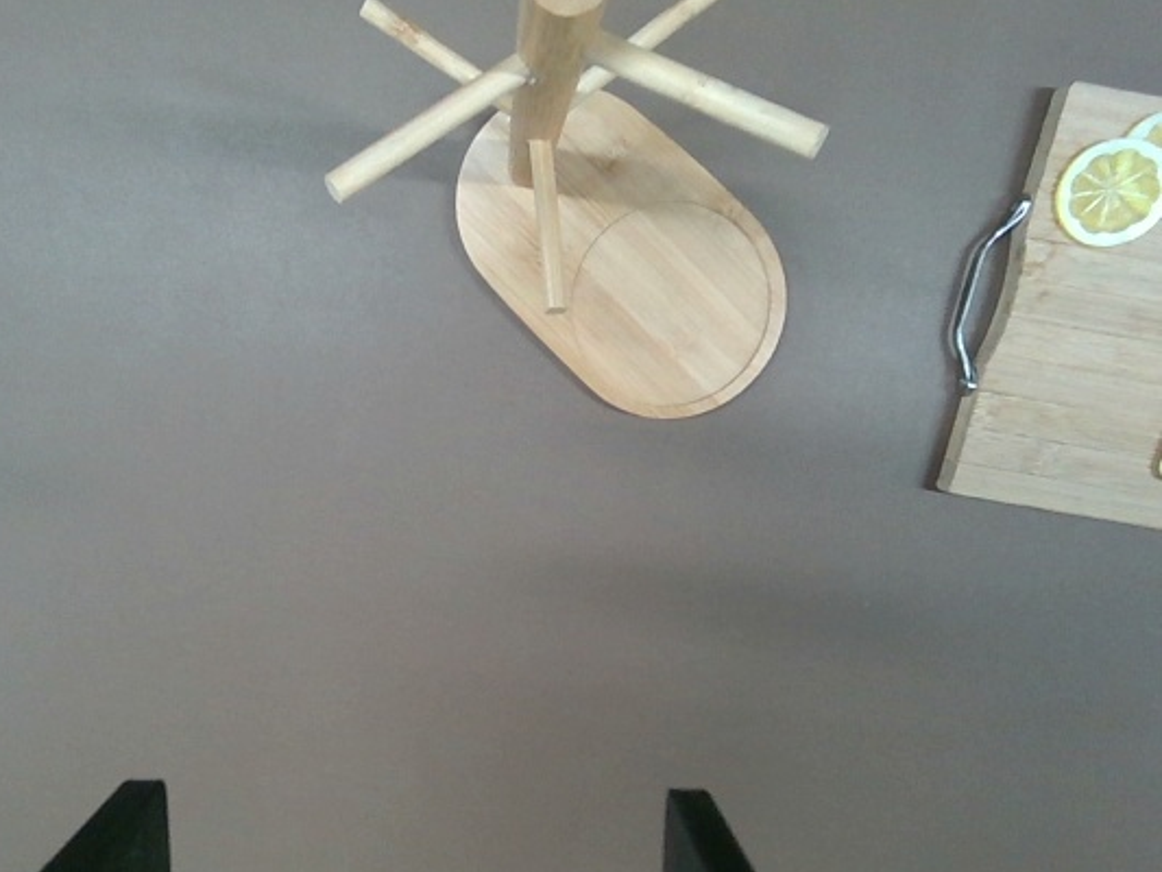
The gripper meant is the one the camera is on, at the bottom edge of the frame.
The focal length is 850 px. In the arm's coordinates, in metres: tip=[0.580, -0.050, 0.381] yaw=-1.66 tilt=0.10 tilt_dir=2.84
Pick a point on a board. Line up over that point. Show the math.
Board: at (670, 325)
Where the gripper would land: (468, 501)
Offset right in the picture: about 0.126 m
Offset up in the picture: about 0.109 m
Picture right, in the arm's axes = (cos(yaw), sin(yaw)) = (cos(-1.66), sin(-1.66)) = (-0.089, -0.996)
Picture up, in the arm's axes = (-sin(yaw), cos(yaw)) = (0.996, -0.089)
Move = offset right * picture right + offset up * picture up = 0.126 * (-0.089, -0.996) + 0.109 * (0.996, -0.089) = (0.097, -0.135) m
Goal = tip + move = (0.580, -0.050) + (0.097, -0.135) = (0.677, -0.185) m
Length of the move = sqrt(0.097^2 + (-0.135)^2) = 0.166 m
Already lined up (within 0.02 m)? 0.166 >= 0.02, so no
